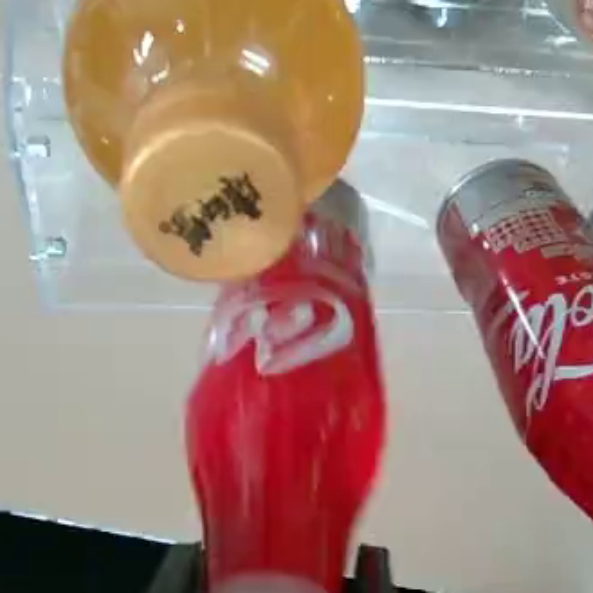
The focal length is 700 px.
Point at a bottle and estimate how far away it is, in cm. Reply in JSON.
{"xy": [215, 74], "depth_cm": 11.4}
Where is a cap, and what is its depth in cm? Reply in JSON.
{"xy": [211, 182], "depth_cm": 10.8}
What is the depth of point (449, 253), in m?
0.270
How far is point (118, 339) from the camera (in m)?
0.502
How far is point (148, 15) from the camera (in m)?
0.131
